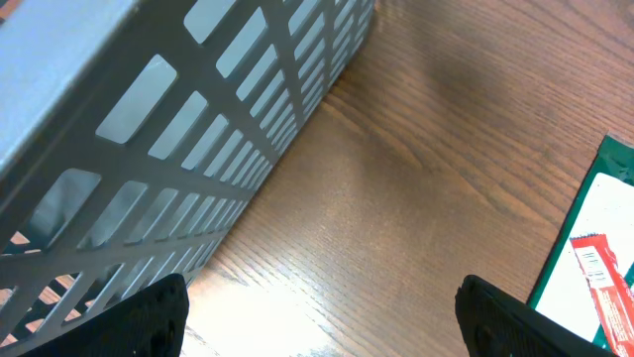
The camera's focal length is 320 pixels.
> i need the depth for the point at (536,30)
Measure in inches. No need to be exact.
13 in.
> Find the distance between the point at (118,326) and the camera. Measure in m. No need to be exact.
Maybe 0.07 m.
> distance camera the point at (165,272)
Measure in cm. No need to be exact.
Maybe 20 cm.
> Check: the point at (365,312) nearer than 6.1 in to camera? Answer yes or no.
No.
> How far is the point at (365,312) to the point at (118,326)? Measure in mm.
About 256 mm apart.
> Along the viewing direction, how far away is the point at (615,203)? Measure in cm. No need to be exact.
About 28 cm from the camera.
